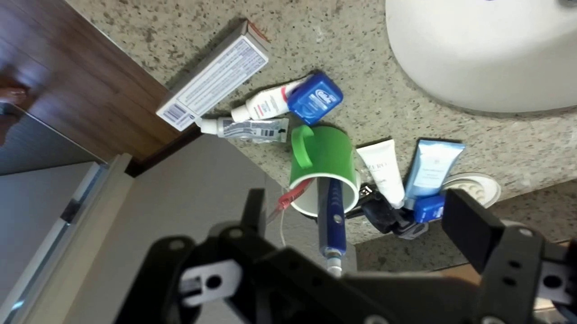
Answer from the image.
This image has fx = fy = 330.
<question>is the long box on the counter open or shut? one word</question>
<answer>shut</answer>
<question>The point seen at column 316, row 97 — depth (mm)? No need to be exact.</question>
<answer>approx. 337 mm</answer>
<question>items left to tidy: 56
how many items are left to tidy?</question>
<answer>56 items</answer>
<question>Relative to the long box seen at column 213, row 81, how far back does point column 214, row 192 sit (mm)? No need to be exact.</question>
<answer>approx. 816 mm</answer>
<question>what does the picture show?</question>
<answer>a speckled bathroom-style counter next to a white sink, with a green mug, tubes, a box and other small items on it, seen from above a dark gripper.</answer>
